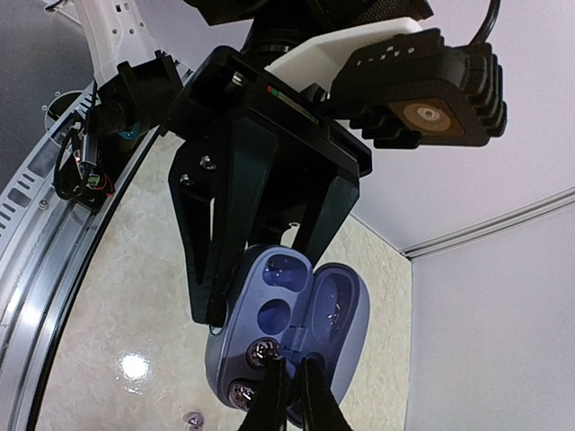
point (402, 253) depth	33.4 inches.
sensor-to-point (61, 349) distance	9.5 inches.
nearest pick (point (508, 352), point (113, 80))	Point (113, 80).
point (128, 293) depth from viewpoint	12.5 inches.
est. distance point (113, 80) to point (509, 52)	20.8 inches.
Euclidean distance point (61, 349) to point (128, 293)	4.2 inches.
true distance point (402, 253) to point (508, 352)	16.6 inches.
